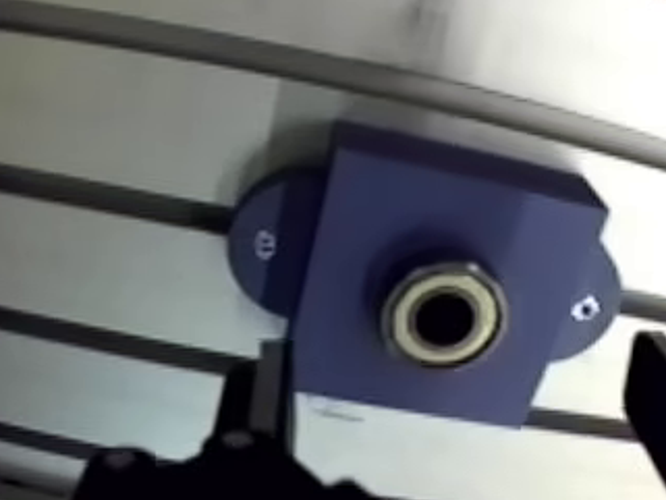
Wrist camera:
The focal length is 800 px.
(1) Check: the blue housing at pixel x=384, y=218 nearer than 0.5 m to camera?
Solution: yes
(2) Which is further off, pixel x=621, y=110 or pixel x=113, y=411?
Solution: pixel x=113, y=411
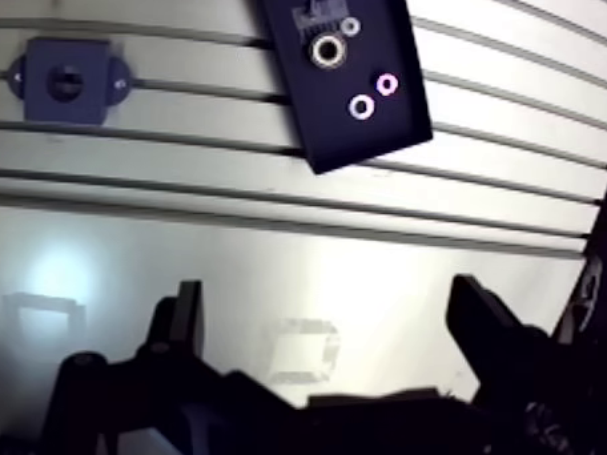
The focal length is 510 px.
(3) Check: the tiny washer at pixel x=349, y=25 nearer than 0.3 m to camera?
Solution: no
(4) Which is further off, the dark blue tray at pixel x=398, y=127 or the blue square housing at pixel x=65, y=81?
Solution: the dark blue tray
